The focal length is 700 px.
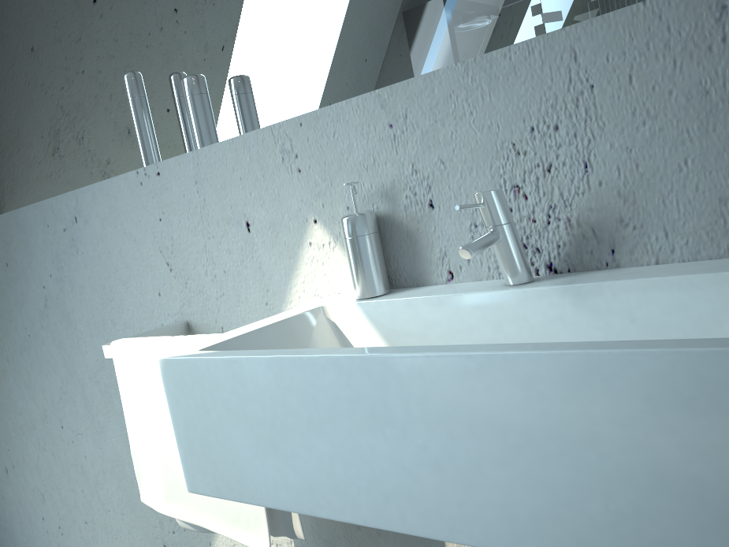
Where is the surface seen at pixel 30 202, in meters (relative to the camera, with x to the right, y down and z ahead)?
(-1.05, -0.22, 2.18)

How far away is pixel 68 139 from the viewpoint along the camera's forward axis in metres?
1.97

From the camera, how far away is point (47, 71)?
196 centimetres

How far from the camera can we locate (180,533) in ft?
5.91

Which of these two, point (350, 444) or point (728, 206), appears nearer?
point (350, 444)

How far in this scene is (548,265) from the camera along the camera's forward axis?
3.37 feet

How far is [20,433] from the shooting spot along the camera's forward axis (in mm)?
2288

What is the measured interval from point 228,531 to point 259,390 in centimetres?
58

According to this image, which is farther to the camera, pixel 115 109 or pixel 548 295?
pixel 115 109

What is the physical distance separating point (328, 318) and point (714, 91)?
670 mm

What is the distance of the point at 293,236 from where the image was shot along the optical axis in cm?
133

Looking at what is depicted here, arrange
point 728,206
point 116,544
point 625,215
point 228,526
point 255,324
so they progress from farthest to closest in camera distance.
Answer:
point 116,544 > point 228,526 > point 255,324 > point 625,215 > point 728,206

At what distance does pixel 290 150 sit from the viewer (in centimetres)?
129

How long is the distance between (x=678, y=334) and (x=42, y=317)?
69.8 inches

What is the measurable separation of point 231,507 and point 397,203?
64 cm

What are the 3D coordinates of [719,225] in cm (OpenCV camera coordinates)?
(44, -6, 88)

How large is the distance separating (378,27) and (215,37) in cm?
44

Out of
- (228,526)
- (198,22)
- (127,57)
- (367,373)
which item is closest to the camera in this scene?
(367,373)

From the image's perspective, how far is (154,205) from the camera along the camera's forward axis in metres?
1.58

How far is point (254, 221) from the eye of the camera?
1.39 meters

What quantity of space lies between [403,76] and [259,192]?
1.17 ft

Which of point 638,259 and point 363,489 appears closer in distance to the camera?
point 363,489

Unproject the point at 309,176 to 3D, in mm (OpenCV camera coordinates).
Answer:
(-101, -178, 1277)
